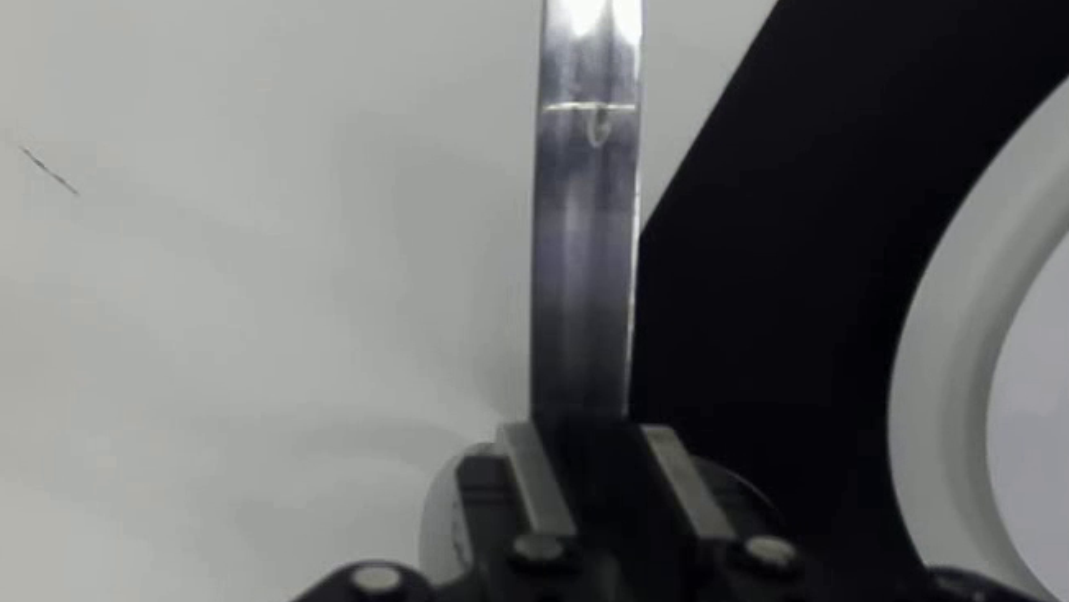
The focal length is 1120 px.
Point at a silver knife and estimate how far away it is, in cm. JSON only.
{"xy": [584, 250], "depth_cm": 16.5}
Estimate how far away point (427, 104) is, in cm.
30.1
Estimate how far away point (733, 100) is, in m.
0.288
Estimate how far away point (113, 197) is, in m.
0.331
